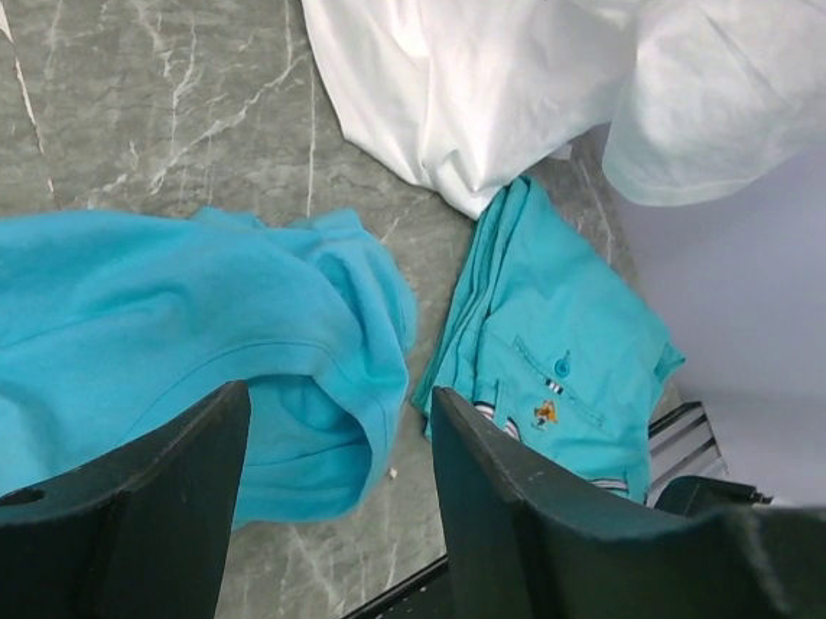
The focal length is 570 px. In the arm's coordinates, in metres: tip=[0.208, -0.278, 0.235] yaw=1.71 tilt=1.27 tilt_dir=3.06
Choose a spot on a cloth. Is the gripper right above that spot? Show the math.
Cloth: at (561, 355)
Going straight down, the gripper lands at: (129, 456)
Gap right in the picture ≈ 0.347 m
Gap up in the picture ≈ 0.110 m
Picture right, in the arm's axes = (cos(yaw), sin(yaw)) = (cos(1.71), sin(1.71)) = (-0.139, 0.990)
Picture up, in the arm's axes = (-sin(yaw), cos(yaw)) = (-0.990, -0.139)
Move = gap right × picture right + gap up × picture up = 0.347 × (-0.139, 0.990) + 0.110 × (-0.990, -0.139) = (-0.157, 0.328) m
New position = tip + move = (0.208, -0.278) + (-0.157, 0.328) = (0.051, 0.050) m
Length of the move = √((-0.157)² + 0.328²) = 0.364 m
Lined up (within 0.02 m)? 0.364 ≥ 0.02, so no
